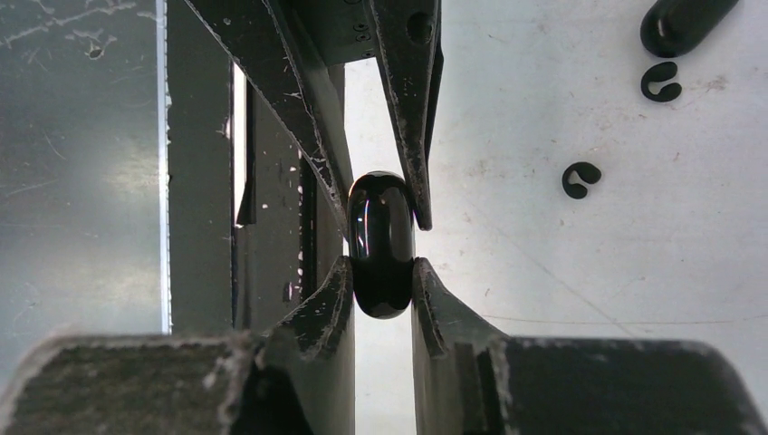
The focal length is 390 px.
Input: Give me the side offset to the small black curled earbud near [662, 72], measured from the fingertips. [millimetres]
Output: Right: 188 mm.
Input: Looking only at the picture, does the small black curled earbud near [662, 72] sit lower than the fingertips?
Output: No.
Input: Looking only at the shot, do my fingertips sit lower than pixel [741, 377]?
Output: No.
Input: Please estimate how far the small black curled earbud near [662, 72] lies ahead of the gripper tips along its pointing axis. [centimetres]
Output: 16.2 cm.
